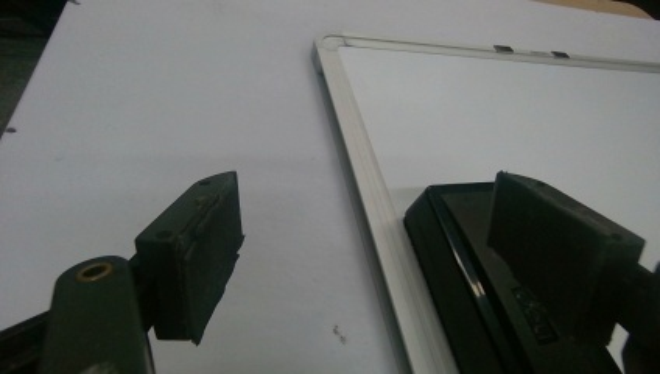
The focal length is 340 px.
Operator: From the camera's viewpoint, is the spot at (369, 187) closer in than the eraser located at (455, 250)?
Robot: nope
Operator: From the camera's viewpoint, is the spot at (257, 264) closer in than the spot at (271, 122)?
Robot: yep
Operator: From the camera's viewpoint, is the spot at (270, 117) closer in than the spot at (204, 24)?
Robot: yep
